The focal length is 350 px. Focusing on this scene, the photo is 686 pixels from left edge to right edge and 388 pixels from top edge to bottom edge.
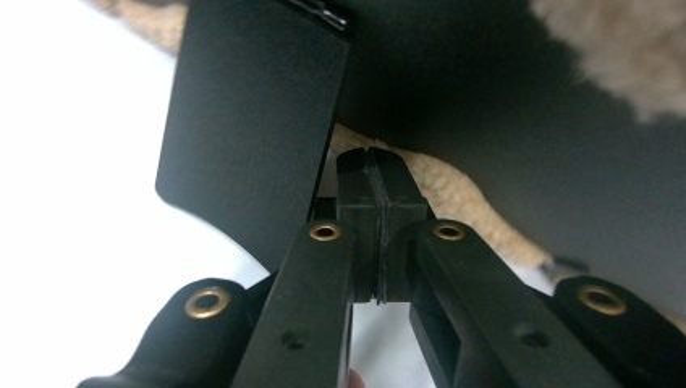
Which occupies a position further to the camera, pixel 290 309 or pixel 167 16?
pixel 167 16

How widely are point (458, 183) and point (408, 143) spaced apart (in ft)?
0.096

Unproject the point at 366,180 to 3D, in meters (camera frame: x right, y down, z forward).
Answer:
(0.007, -0.004, 0.099)

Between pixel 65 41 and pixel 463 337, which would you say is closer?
pixel 463 337

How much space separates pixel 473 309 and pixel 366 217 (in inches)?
1.40

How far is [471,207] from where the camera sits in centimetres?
15.3

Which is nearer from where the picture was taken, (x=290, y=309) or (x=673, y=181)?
(x=290, y=309)

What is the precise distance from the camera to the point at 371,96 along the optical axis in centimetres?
15.1

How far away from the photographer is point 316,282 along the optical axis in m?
0.064

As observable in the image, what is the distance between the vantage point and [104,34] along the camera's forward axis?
0.439ft

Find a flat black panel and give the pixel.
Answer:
(249, 128)

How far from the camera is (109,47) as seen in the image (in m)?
0.133

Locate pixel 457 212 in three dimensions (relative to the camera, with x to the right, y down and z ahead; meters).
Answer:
(0.049, 0.008, 0.151)

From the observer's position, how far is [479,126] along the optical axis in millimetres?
152

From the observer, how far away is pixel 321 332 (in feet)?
0.176

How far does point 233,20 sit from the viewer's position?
10.9cm

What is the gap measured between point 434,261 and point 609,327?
3.0 cm
